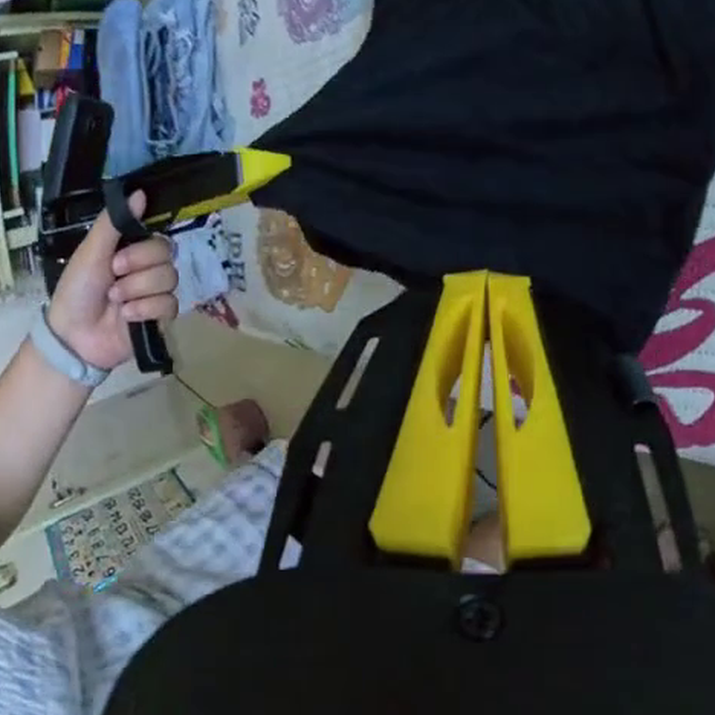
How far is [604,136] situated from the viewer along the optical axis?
199mm

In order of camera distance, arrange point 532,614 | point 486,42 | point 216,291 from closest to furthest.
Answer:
point 532,614 < point 486,42 < point 216,291

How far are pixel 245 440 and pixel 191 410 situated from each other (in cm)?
75.6

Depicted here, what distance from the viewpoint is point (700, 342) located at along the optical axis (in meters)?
0.216

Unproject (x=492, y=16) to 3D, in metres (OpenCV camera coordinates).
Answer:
(0.074, -0.217, 0.209)

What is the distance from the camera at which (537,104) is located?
209 millimetres

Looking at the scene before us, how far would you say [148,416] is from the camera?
100.86 inches

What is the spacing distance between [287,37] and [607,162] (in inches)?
15.45

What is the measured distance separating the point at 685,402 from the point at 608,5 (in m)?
0.265

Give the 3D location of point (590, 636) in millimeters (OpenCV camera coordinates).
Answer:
(26, 36, 43)

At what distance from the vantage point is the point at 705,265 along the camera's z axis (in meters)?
0.199

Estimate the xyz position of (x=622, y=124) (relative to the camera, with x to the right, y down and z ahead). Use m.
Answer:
(0.147, -0.133, 0.188)

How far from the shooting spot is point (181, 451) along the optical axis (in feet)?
7.244

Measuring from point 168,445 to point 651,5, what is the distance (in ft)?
8.269

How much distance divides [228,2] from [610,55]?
21.58 inches

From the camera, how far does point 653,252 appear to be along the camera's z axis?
20.7 cm

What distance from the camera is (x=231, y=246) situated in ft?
2.092

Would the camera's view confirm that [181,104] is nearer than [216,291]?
Yes

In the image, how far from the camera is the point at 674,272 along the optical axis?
0.674ft

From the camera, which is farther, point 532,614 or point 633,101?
point 633,101

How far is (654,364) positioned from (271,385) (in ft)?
5.923

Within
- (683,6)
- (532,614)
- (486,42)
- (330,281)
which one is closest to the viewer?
(532,614)
